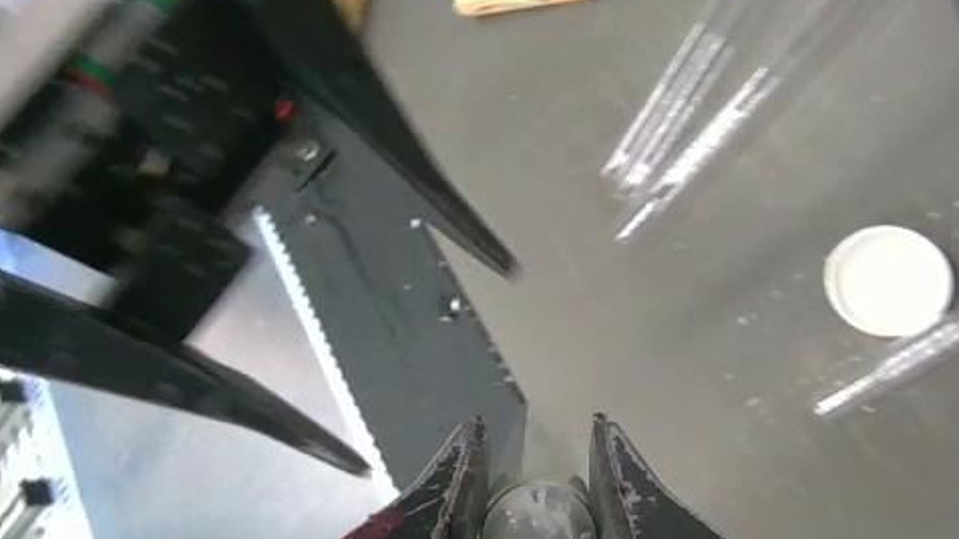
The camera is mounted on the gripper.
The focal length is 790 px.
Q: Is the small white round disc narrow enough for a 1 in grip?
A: No
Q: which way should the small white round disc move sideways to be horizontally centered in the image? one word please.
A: Left
